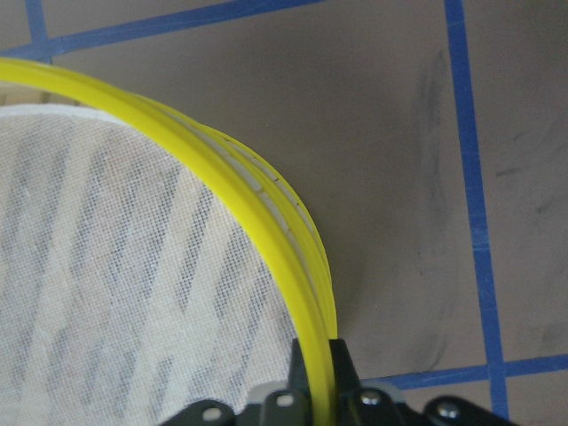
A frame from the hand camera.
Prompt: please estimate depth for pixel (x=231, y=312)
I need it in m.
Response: 0.151m

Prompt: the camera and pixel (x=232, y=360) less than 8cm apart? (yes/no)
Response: no

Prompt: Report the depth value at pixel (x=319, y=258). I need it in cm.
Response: 20.5cm

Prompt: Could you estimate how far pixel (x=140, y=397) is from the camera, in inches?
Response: 6.2in

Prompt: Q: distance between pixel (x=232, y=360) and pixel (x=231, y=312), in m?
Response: 0.019m

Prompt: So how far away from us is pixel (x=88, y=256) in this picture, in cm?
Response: 15.3cm

